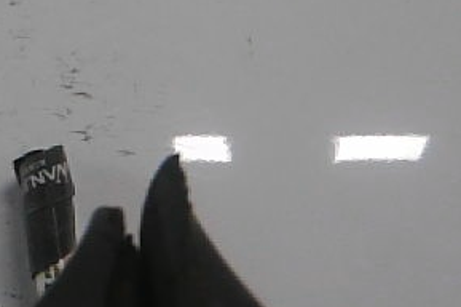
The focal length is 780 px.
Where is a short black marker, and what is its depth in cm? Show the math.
Location: (47, 199)
Endpoints: (25, 221), (74, 213)
Apparent span = sqrt((74 - 25)^2 + (221 - 213)^2) = 50 px
Real span ≈ 1.9 cm
Distance from the camera = focal length * real span / apparent span = 780 * 1.9 / 50 = 29.6 cm
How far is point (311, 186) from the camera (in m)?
0.335
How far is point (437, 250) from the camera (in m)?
0.331
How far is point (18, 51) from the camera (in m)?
0.340
